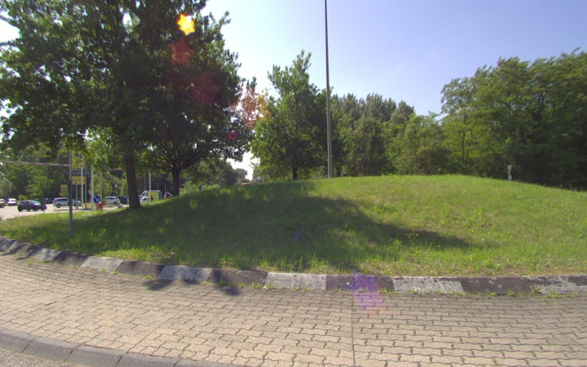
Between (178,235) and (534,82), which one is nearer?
(178,235)

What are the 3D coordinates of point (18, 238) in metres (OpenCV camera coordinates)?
(-5.95, 1.16, 7.85)

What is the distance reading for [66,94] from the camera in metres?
10.7

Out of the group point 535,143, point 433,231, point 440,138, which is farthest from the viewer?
point 535,143

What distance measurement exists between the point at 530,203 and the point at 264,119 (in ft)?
64.6

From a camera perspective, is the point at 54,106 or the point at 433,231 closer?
the point at 433,231

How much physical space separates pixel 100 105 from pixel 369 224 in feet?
23.9

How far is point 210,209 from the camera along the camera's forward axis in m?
10.7

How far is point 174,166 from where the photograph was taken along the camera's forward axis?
2174cm

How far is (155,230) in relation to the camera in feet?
30.6

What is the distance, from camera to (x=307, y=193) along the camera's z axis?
11.4 metres

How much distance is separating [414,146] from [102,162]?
2874 centimetres

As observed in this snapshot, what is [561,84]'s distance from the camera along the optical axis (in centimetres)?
4008

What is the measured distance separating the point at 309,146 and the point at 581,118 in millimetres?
32214

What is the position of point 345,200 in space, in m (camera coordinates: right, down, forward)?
(1.36, 0.43, 10.33)

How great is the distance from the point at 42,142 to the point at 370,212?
963cm

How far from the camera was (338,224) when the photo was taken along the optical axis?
28.4 ft

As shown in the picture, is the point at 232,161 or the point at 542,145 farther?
the point at 542,145

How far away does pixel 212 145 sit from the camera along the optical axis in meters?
23.1

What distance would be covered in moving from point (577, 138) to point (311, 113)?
31582mm

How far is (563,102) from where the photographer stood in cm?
4464

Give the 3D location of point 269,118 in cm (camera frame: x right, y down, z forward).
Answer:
(-160, -398, 2435)

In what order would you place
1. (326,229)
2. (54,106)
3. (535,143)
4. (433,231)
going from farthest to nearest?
(535,143), (54,106), (326,229), (433,231)
